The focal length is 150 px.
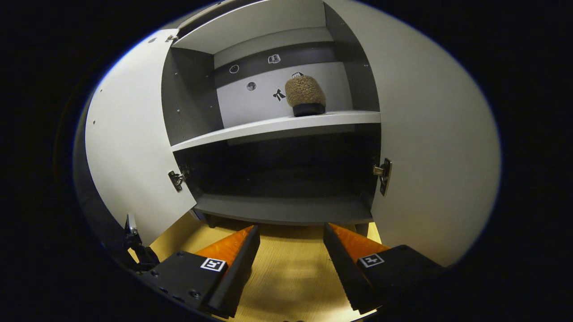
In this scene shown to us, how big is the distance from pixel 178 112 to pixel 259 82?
30.1 cm

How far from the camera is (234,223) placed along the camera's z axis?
16.56 inches

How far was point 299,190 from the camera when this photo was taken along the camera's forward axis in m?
0.350

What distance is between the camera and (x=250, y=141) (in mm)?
514

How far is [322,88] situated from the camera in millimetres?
394

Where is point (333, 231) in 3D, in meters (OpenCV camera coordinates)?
(0.045, 0.075, 0.121)

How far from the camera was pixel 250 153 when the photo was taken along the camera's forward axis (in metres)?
0.534

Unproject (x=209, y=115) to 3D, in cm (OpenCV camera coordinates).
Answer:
(-29.3, -21.1, 44.8)

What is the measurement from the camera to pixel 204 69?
0.370 meters

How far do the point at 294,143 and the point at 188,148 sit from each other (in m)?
0.345

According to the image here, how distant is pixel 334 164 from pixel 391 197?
12.84 inches

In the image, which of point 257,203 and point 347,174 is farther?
point 347,174

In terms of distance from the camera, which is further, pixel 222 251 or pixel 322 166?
pixel 322 166

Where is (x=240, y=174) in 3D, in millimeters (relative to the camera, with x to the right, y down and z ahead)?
(-173, 42, 505)

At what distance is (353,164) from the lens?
422mm

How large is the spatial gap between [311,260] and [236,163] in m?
0.476

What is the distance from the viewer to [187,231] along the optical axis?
0.373 metres

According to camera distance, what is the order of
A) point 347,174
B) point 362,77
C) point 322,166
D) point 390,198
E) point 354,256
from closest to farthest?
point 354,256
point 390,198
point 362,77
point 347,174
point 322,166

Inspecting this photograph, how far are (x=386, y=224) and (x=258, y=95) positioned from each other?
21.22 inches

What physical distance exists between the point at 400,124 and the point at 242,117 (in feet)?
1.675

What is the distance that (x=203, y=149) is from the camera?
0.412 metres

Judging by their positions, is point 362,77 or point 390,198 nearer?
point 390,198

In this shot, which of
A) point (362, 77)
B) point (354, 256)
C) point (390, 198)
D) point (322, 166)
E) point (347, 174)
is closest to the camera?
point (354, 256)
